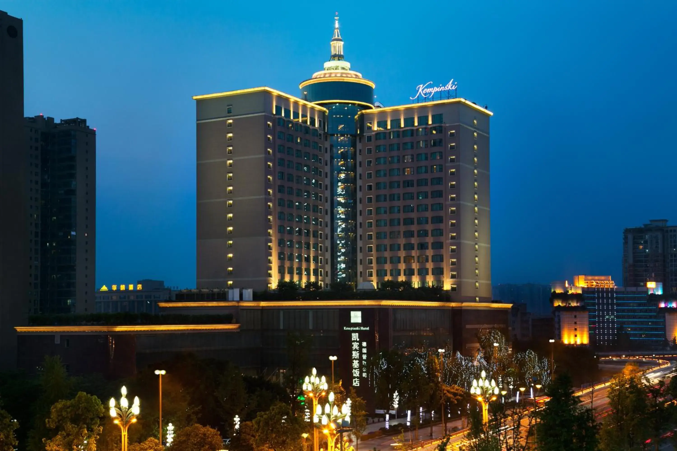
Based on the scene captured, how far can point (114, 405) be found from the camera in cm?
5544

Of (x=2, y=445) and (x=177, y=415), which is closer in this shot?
(x=2, y=445)

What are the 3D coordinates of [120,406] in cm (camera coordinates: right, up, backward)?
(-1415, -1173, -5969)

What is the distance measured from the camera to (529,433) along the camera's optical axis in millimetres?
63562

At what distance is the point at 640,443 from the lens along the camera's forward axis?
246ft

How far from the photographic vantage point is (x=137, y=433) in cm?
6469

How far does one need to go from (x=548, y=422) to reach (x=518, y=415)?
20068 mm

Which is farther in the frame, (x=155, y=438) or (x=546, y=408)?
(x=155, y=438)

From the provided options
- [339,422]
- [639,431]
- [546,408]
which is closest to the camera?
[546,408]

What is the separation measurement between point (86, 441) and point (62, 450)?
1.55m

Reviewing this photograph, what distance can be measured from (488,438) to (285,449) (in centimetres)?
1398

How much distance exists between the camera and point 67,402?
57812mm

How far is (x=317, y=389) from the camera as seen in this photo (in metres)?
68.6

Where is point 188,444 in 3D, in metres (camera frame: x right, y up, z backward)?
(-10.39, -15.14, -63.69)

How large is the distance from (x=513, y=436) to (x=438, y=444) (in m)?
8.21

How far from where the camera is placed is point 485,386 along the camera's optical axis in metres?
74.4

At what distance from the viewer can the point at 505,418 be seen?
69000mm

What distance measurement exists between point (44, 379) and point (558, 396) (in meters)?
40.0

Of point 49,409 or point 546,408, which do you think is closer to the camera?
point 546,408

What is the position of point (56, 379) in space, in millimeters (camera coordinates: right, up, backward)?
(-20756, -11328, -67688)

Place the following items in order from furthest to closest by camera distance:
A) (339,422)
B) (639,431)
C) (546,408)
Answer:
(639,431)
(339,422)
(546,408)

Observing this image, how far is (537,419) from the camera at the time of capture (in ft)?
240

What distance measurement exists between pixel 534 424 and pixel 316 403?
1536cm
